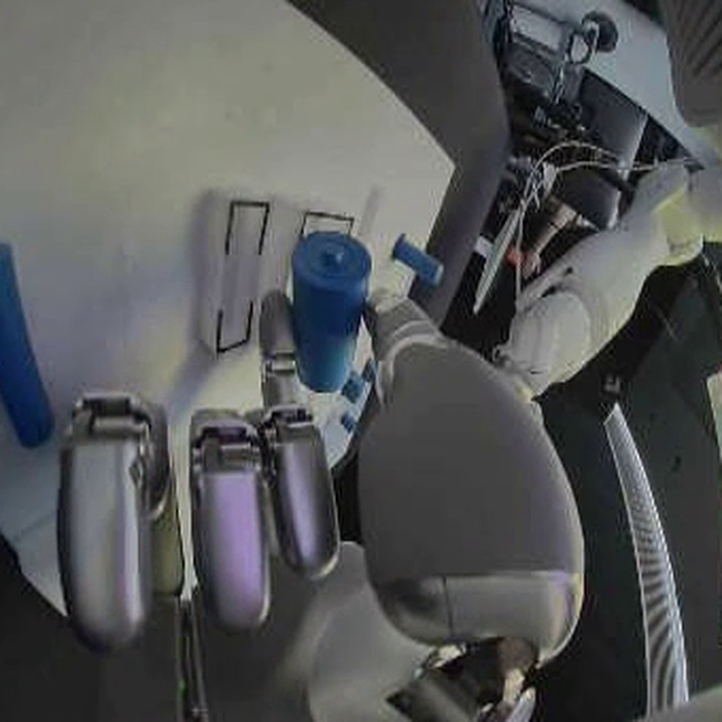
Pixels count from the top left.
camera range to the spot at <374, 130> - 15.6 centimeters
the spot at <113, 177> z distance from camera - 6.0 centimeters
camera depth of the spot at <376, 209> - 19.9 centimeters
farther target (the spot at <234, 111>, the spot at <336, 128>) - the spot at <336, 128>
